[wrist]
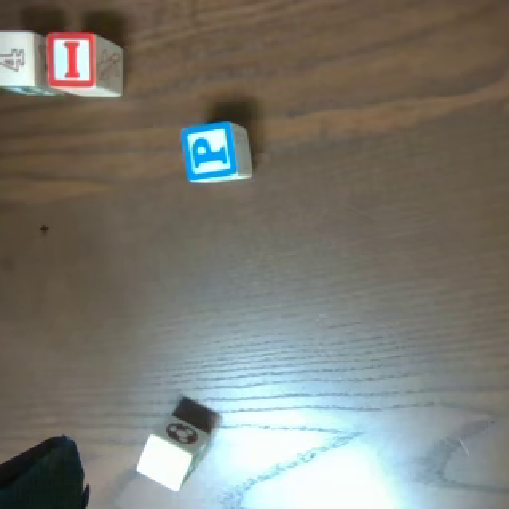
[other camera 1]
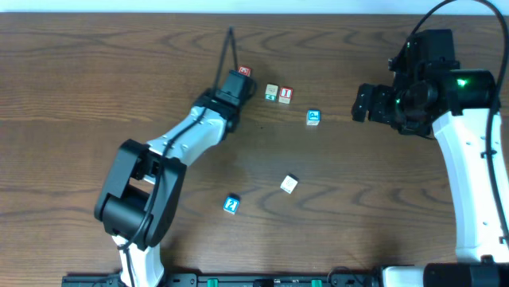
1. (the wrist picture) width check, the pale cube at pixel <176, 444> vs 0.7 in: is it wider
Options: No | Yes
Yes
